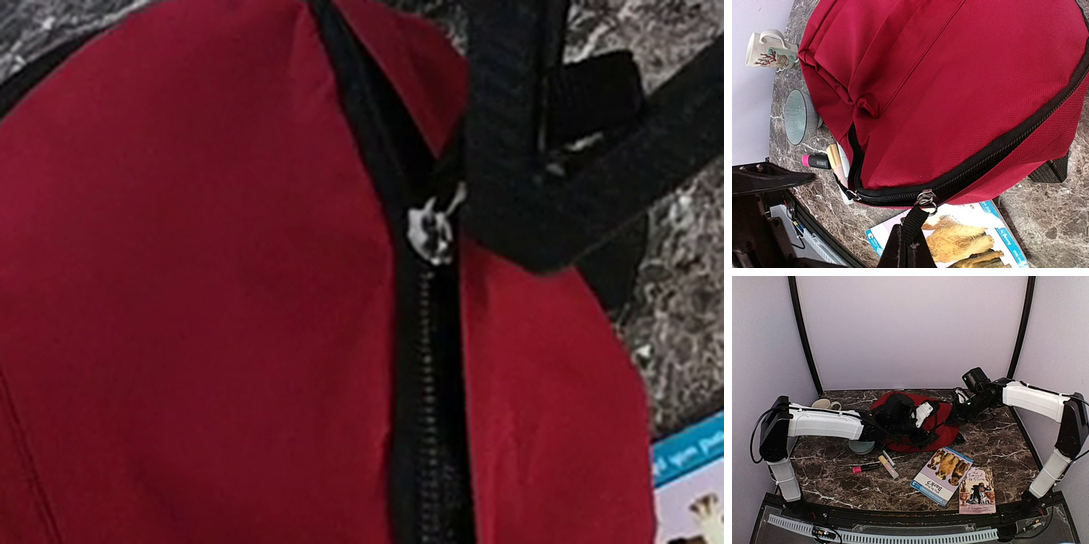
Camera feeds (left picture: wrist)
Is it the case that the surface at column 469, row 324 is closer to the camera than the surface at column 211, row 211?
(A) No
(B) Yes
B
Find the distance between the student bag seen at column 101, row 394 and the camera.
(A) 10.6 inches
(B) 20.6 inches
A
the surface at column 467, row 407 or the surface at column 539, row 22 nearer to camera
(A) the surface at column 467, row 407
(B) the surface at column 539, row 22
B
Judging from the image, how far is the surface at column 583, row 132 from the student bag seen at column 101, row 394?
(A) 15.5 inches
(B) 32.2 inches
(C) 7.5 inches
C
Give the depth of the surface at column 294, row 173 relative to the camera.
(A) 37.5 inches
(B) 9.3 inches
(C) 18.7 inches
B
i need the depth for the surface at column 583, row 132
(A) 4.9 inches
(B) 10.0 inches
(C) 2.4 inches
A
